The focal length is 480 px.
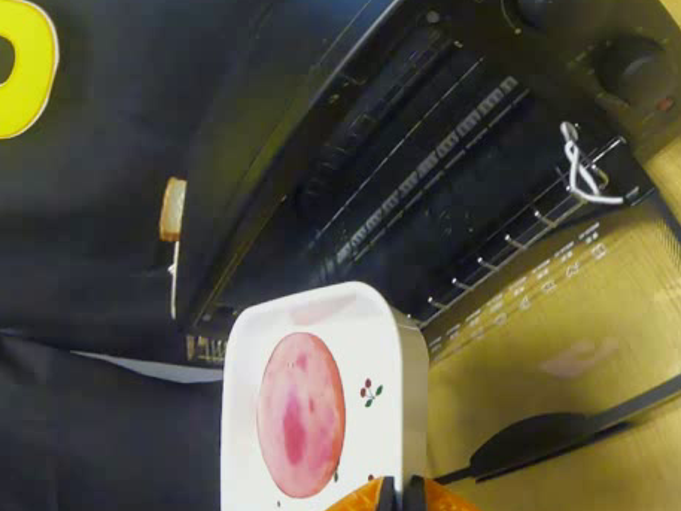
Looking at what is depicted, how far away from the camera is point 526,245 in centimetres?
27.0

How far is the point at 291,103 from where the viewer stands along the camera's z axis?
21.0 centimetres

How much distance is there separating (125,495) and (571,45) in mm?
772

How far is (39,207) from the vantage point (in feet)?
2.265

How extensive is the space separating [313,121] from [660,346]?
21.5cm

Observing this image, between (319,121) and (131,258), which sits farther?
(131,258)

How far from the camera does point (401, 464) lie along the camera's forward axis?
0.129 meters

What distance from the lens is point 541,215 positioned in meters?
0.259

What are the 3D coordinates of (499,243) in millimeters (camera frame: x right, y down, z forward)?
(97, -9, 283)

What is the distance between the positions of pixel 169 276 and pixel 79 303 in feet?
0.705

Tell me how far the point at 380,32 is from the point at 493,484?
0.304 meters

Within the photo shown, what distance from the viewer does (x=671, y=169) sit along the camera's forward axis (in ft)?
0.758

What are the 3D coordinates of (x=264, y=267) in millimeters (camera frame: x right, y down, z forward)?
(-61, 10, 380)

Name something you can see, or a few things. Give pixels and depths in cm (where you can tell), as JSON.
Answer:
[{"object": "white plate", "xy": [330, 337]}, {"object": "oven", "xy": [404, 37], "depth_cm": 16.7}]

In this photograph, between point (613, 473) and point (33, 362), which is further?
point (33, 362)

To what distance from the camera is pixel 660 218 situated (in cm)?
22.9

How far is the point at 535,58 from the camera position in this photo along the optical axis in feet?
0.581
